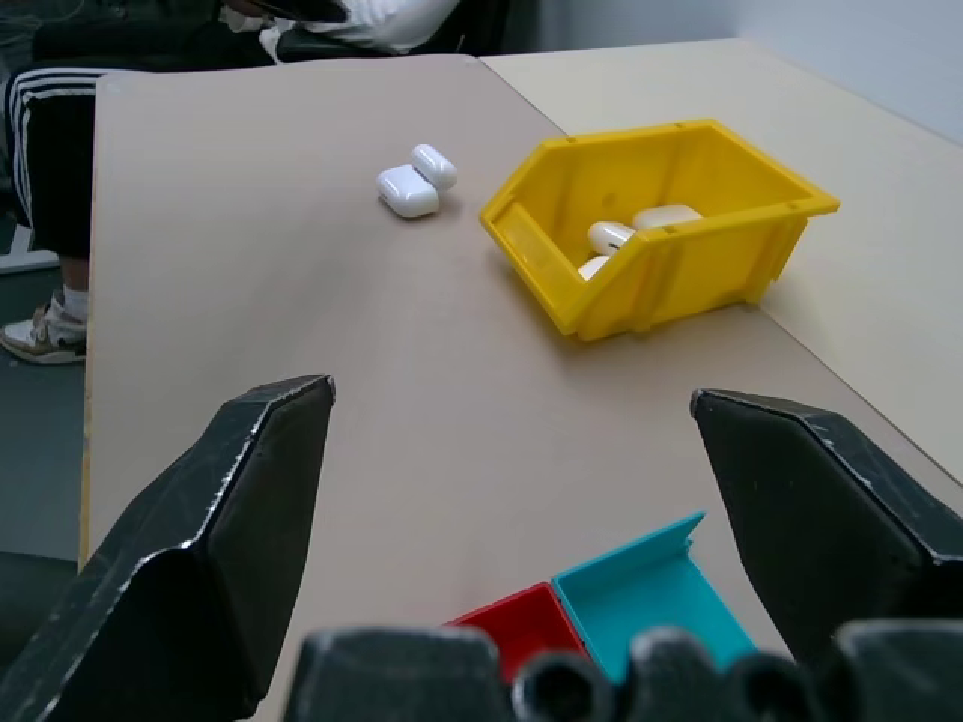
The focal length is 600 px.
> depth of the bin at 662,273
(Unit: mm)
312 mm.
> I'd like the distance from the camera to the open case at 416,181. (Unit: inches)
17.0 in.
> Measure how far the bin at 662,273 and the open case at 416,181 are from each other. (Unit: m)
0.203 m.
